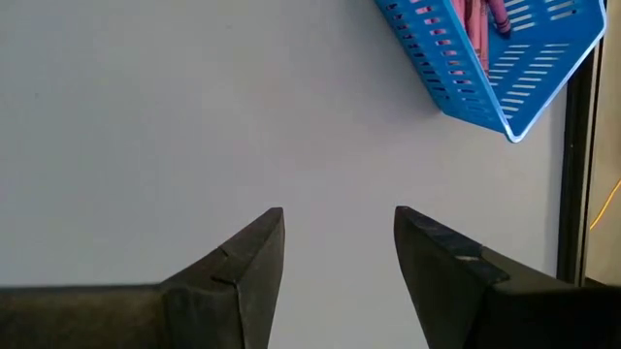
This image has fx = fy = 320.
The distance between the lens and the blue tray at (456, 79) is 18.5 centimeters.
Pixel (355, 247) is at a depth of 22.2 centimeters.
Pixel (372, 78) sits 20.4 centimeters from the camera.
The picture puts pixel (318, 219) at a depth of 20.5 centimeters.
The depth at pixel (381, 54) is 20.4 centimeters.
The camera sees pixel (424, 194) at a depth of 24.2 centimeters.
